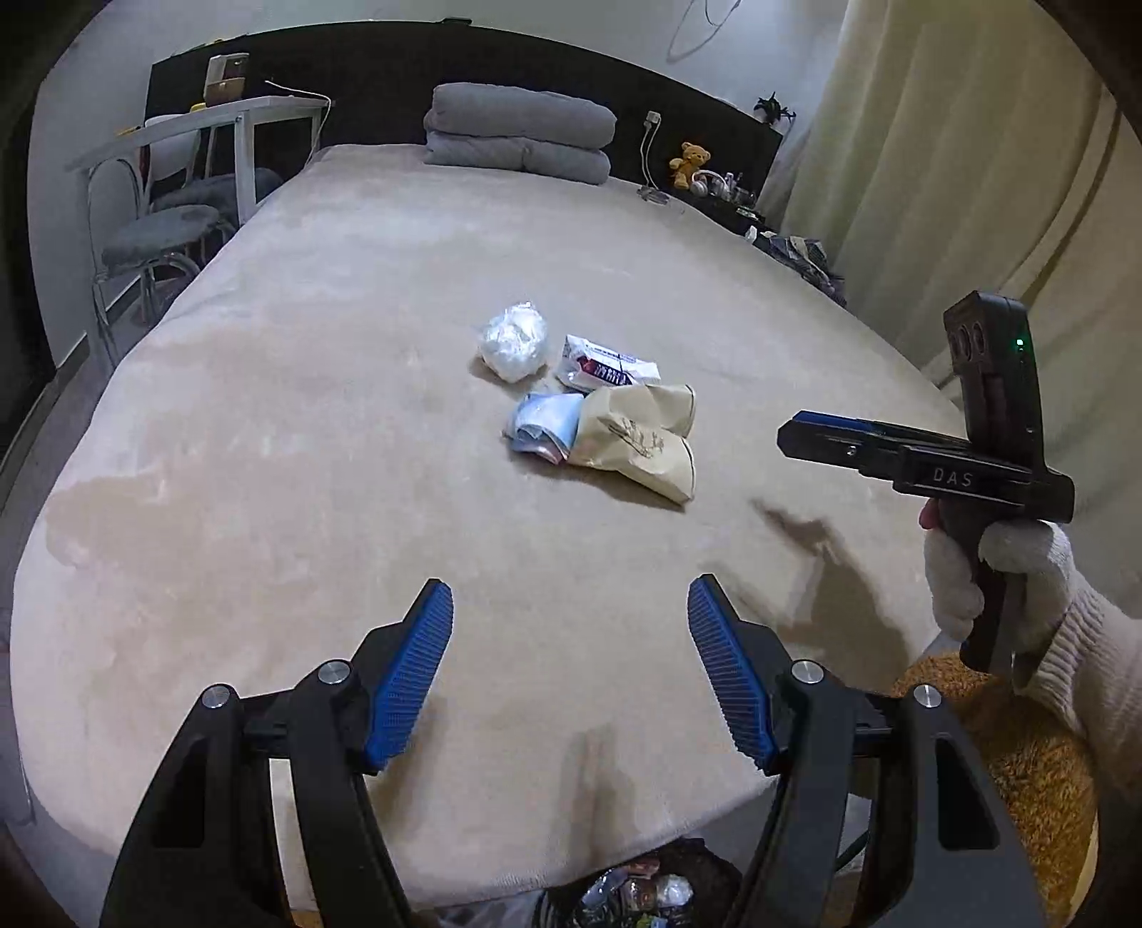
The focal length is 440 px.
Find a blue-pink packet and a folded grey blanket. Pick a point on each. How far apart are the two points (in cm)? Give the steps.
Blue-pink packet: pixel (542, 425), depth ≈ 25.1 cm
Folded grey blanket: pixel (518, 131), depth ≈ 108.1 cm
Difference across the image ≈ 108.2 cm
Depth difference = 108.1 - 25.1 = 83.0 cm
Straight-line distance = √(difference across the image² + depth difference²) = √(108.2² + 83.0²) = 136.4 cm
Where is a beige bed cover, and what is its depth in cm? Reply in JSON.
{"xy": [285, 428], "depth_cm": 22.6}
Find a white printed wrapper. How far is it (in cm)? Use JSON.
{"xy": [603, 364], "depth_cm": 30.5}
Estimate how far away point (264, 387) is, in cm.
23.9
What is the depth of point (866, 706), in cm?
6.6
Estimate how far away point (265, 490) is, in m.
0.194
